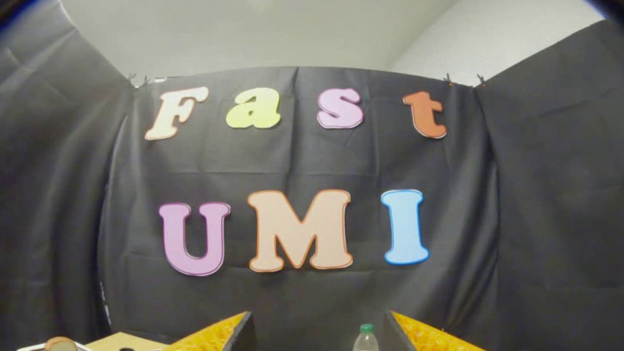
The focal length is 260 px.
the camera and the surface at (x=299, y=269) less than 1.4 meters apart? Yes or no? yes
What's the distance from my viewpoint to the surface at (x=338, y=108), in m? Tell me briefly. It's 1.042 meters away.
Tell me whether the surface at (x=474, y=295) is closer to the camera than the surface at (x=429, y=62). Yes or no? yes
For this image, determine the depth of the surface at (x=431, y=262). (Unit: m) Tell me briefly. Estimated at 0.794 meters.
camera to the surface at (x=153, y=205) distance pls
(Unit: m) Tell me briefly. That's 0.877 meters.
